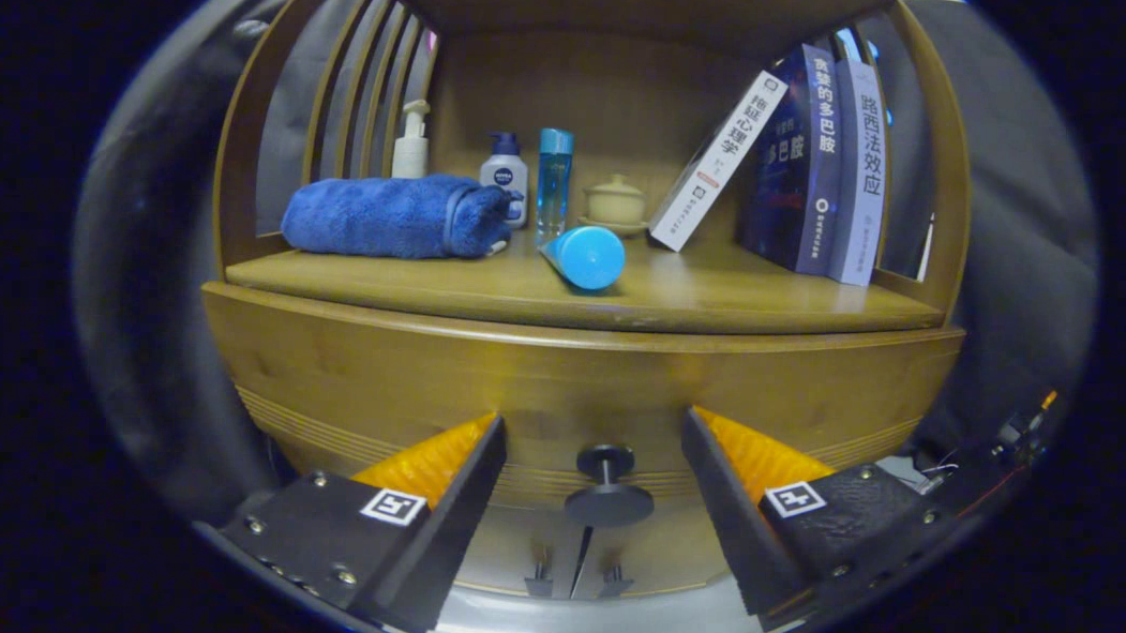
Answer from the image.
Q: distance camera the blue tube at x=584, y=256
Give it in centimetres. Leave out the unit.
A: 16.2
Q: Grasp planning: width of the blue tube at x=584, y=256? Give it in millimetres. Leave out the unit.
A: 34
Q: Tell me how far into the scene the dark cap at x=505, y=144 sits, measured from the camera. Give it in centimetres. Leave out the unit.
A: 39.7
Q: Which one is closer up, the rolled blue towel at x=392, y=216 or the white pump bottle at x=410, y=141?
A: rolled blue towel
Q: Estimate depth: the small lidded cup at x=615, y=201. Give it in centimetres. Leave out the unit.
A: 38.7
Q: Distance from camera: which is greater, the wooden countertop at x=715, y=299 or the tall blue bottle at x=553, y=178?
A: tall blue bottle
